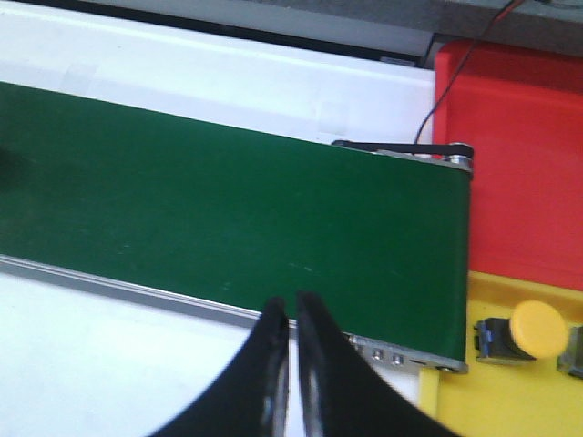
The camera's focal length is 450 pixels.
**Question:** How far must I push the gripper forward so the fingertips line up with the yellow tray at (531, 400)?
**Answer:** About 18.0cm.

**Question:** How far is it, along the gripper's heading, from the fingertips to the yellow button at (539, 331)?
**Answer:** 15.5cm along the approach axis.

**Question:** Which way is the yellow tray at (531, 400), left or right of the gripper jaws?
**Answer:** It's right for the yellow tray at (531, 400).

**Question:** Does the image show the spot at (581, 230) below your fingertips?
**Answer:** No.

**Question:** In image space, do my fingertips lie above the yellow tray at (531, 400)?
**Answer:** Yes.

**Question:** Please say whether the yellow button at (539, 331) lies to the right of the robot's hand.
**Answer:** Yes

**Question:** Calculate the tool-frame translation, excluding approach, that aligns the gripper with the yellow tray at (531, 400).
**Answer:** Shift 18.4cm to the right and 19.2cm down.

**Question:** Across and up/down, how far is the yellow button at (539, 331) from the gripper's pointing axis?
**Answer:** It's 16.2cm to the right and 11.1cm down.

